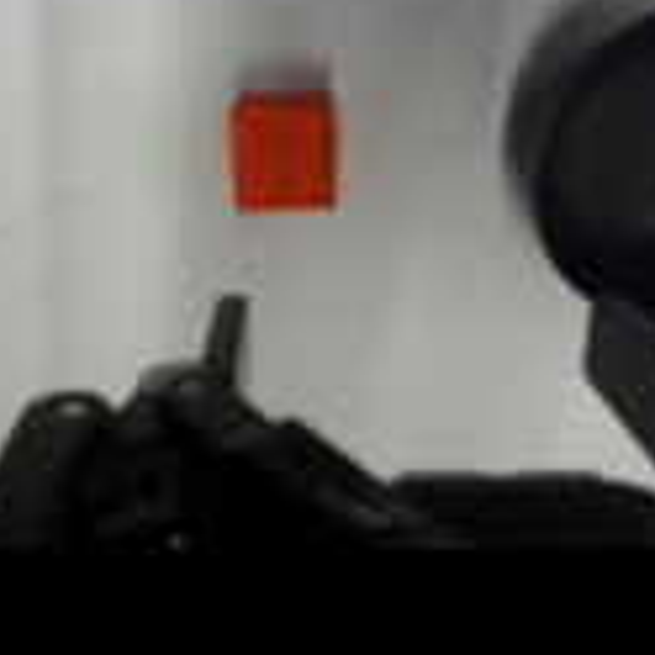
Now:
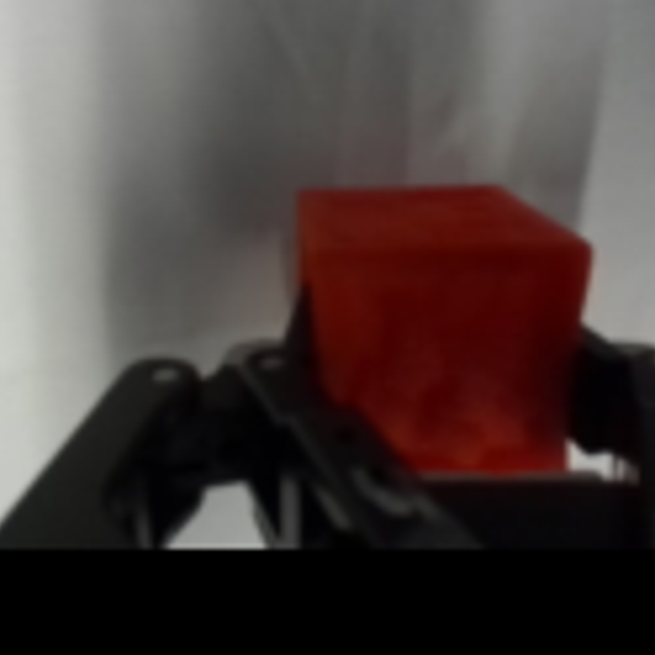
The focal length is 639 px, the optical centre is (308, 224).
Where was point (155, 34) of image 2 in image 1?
[191, 17]
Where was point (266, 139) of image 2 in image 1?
[243, 75]
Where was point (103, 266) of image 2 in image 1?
[157, 133]
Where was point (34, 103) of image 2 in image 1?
[130, 47]
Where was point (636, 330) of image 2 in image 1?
[433, 194]
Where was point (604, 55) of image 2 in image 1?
[418, 46]
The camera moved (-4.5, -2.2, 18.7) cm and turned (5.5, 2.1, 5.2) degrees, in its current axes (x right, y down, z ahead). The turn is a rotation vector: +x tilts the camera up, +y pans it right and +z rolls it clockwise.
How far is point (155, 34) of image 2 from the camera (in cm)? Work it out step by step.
Match in image 1: (191, 17)
Lens distortion: small
Without the rotation = (191, 17) rotated by (-5.5, -2.1, -5.2) degrees = (155, 94)
Disparity in y = 94 - 34 = 60 px
Pixels from centre = 94 - 224 = -130 px
Depth = (focal length * move down - pixels from centre * move ahead) / disparity = (639 * (-2.2) - (-130) * 18.7) / 60 = (-1405.8 - (-2431)) / 60 = 1025.2 / 60 = 17.1 cm
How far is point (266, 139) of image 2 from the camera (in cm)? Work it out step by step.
Match in image 1: (243, 75)
Lens distortion: small
Without the rotation = (243, 75) rotated by (-5.5, -2.1, -5.2) degrees = (210, 145)
Disparity in x = 210 - 266 = -56 px
Pixels from centre = 210 - 308 = -98 px
Depth = (focal length * move right - pixels from centre * move ahead) / disparity = (639 * (-4.5) - (-98) * 18.7) / (-56) = (-2875.5 - (-1832.6)) / (-56) = -1042.9 / (-56) = 18.6 cm
